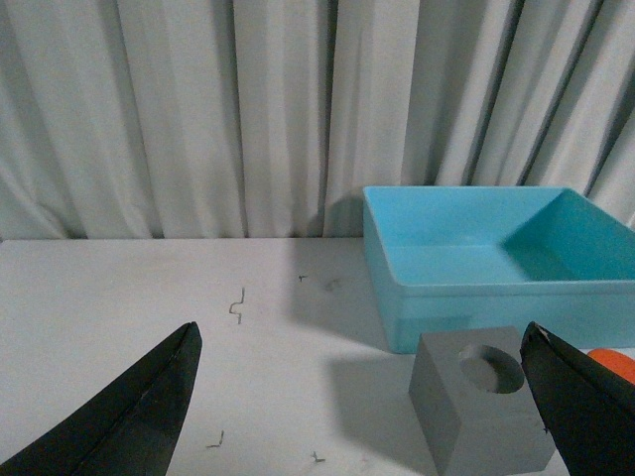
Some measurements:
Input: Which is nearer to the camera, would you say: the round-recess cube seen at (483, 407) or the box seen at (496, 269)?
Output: the round-recess cube
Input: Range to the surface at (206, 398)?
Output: 38.3 cm
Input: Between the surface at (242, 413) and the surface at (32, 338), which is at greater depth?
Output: the surface at (32, 338)
